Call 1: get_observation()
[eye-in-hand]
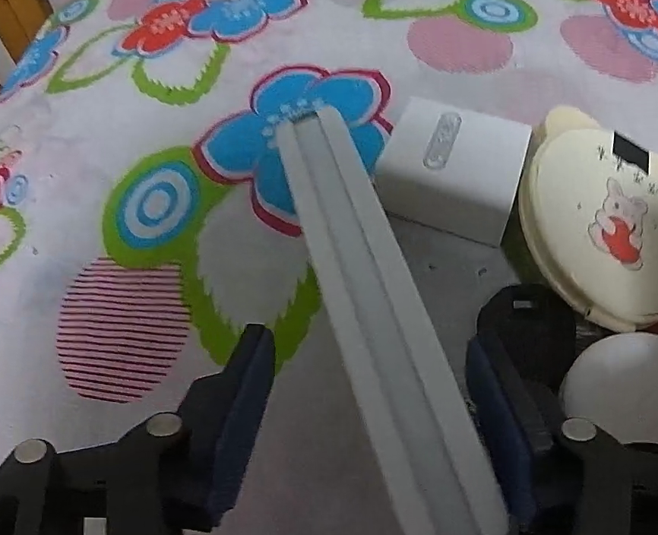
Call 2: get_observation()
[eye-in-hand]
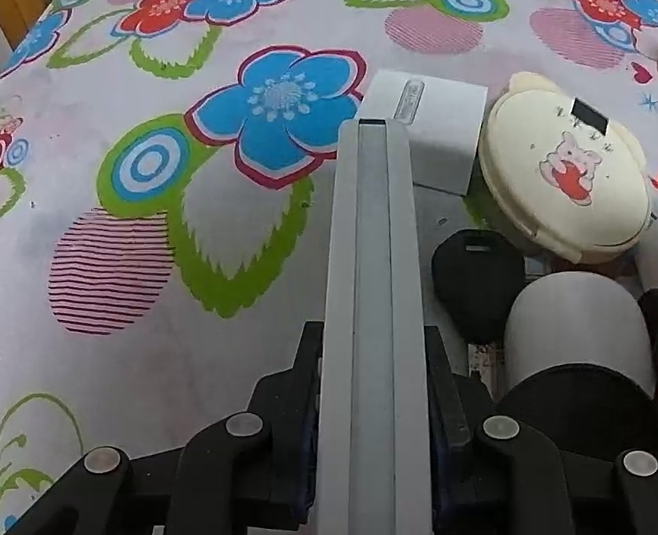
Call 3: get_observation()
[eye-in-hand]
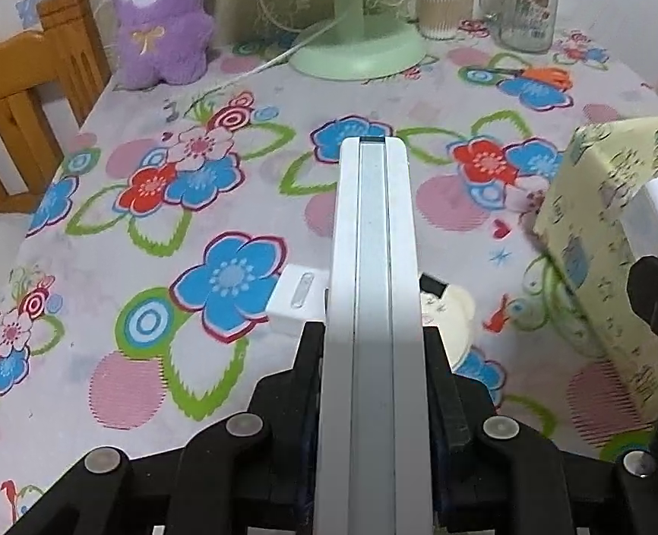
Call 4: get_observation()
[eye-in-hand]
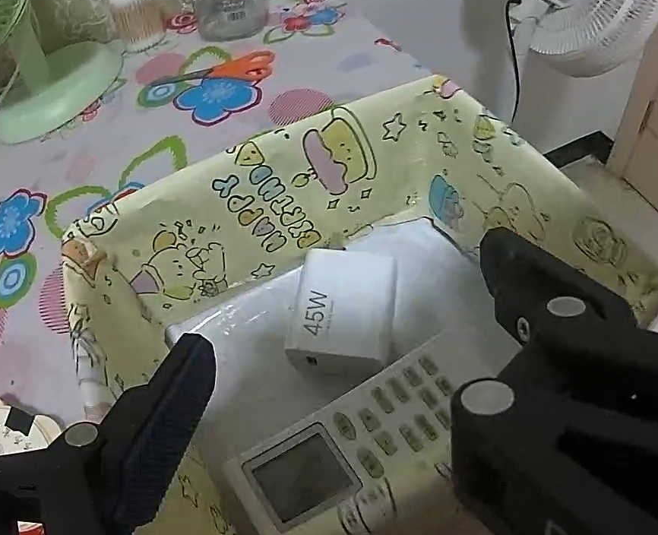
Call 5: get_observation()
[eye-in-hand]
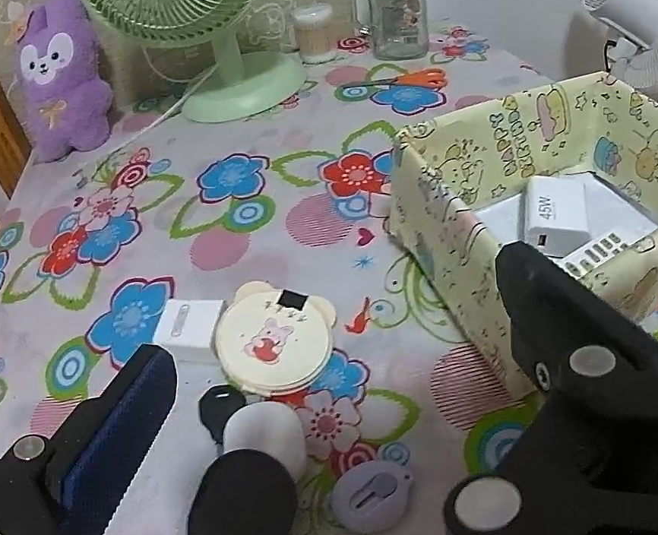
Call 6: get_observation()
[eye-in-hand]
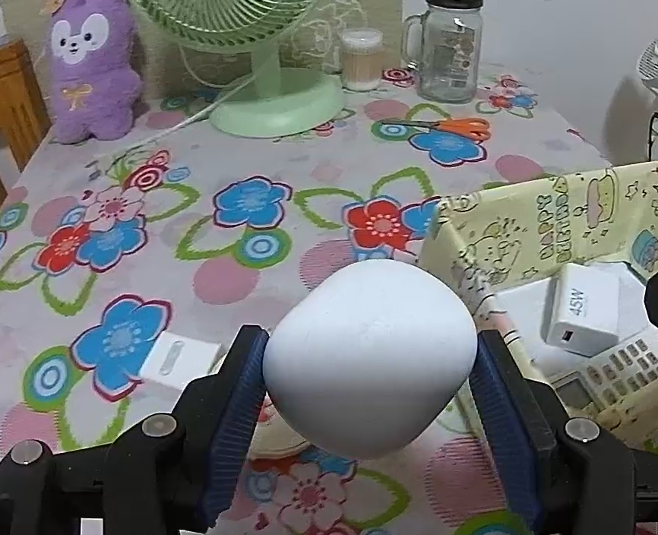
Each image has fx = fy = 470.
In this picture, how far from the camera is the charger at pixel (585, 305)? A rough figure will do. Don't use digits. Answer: Two hundred seventy-two millimetres
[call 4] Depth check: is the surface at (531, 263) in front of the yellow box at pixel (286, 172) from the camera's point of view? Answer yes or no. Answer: Yes
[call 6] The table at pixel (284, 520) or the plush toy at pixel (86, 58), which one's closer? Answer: The table
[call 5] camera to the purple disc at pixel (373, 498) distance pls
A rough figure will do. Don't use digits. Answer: Two hundred twenty-one millimetres
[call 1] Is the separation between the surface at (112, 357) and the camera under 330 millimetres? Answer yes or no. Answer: Yes
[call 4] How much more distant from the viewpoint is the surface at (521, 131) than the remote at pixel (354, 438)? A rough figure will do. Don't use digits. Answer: Eight hundred ninety-five millimetres
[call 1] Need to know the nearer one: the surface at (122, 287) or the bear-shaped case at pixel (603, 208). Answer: The bear-shaped case at pixel (603, 208)
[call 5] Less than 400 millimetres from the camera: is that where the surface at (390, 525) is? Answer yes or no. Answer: Yes
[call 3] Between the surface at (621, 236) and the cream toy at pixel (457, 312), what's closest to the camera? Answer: The surface at (621, 236)
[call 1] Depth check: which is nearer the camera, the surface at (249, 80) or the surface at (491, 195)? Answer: The surface at (491, 195)
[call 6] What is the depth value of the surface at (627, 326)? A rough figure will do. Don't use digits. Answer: Two hundred eighty-nine millimetres
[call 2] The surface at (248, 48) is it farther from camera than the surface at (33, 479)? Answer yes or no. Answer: Yes
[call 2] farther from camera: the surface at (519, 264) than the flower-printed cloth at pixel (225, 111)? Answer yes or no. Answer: No
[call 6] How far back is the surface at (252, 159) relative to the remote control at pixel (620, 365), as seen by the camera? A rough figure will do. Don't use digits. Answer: Two hundred forty-four millimetres
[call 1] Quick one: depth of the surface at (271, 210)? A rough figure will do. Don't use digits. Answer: One hundred sixty-nine millimetres
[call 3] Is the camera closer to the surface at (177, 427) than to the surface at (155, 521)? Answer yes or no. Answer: No
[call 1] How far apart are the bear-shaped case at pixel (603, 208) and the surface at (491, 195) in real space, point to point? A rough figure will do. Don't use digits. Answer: Thirty-eight millimetres
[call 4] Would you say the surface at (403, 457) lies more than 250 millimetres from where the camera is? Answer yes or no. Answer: No
